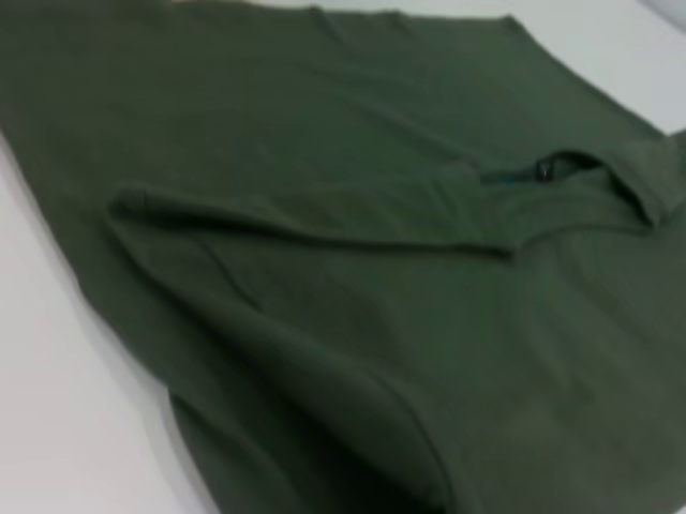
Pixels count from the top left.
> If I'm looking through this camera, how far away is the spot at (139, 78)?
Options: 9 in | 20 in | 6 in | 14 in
14 in
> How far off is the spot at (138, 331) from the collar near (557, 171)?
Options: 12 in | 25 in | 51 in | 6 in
12 in
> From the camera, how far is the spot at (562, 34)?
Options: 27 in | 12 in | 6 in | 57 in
27 in
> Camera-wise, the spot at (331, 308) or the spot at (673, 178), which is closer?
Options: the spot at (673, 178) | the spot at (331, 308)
the spot at (331, 308)
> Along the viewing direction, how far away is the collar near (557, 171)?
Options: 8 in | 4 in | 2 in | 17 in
17 in
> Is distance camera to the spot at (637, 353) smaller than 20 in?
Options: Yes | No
Yes
